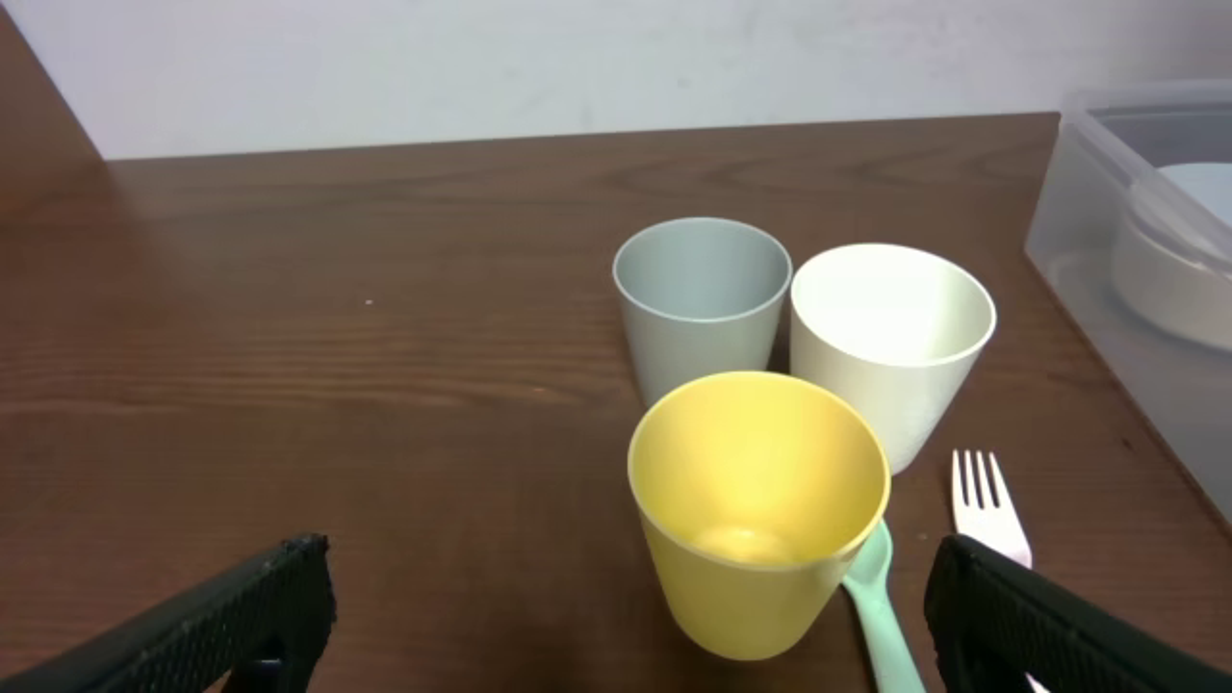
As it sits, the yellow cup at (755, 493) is 82 millimetres tall.
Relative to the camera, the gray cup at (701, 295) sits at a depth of 318 millimetres.
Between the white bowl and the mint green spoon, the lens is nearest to the mint green spoon.
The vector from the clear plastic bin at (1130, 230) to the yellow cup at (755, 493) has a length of 228 millimetres.
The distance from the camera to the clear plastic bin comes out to 295 millimetres.
